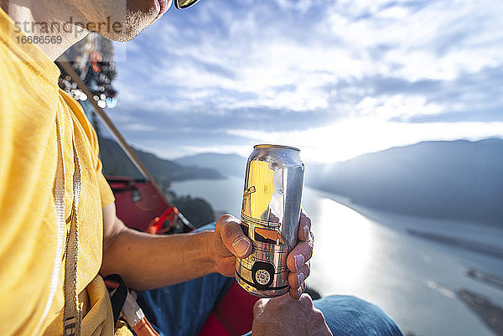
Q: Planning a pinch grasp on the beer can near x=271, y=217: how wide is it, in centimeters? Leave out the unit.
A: 6.1
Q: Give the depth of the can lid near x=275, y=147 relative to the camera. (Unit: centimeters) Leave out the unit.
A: 30.8
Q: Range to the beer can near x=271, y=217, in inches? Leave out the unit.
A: 11.5
